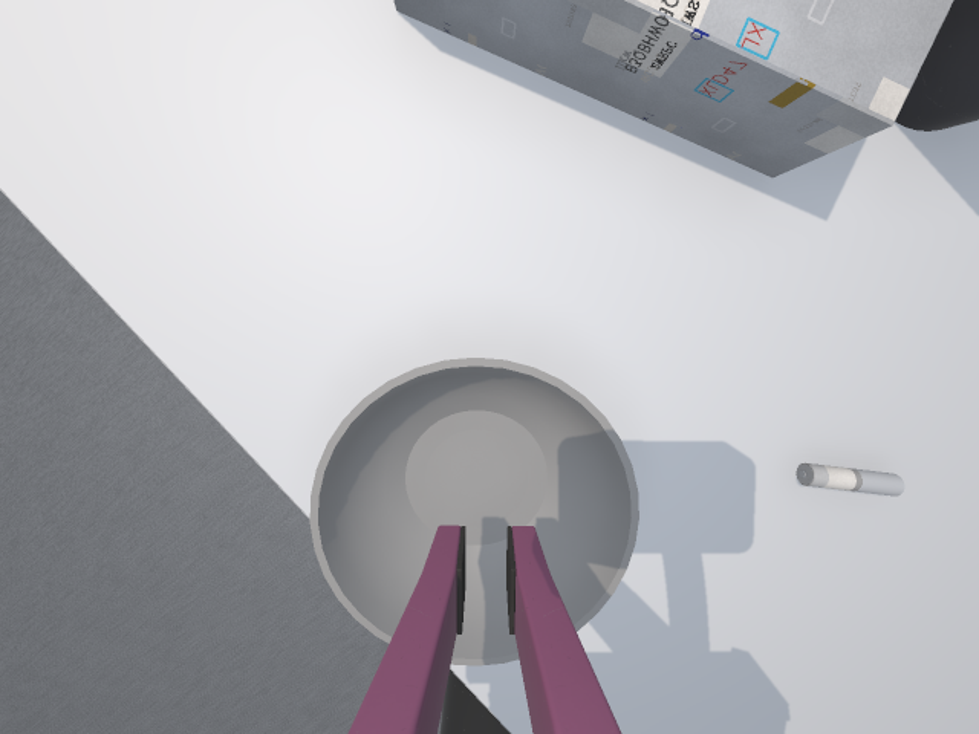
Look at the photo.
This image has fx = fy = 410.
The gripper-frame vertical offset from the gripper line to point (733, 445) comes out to 0.02 m up.
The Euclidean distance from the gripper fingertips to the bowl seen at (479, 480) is 0.05 m.
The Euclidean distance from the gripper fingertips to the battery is 0.17 m.
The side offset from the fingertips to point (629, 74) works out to 0.05 m to the right.
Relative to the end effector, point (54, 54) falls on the left.
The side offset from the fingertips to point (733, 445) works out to 0.12 m to the right.
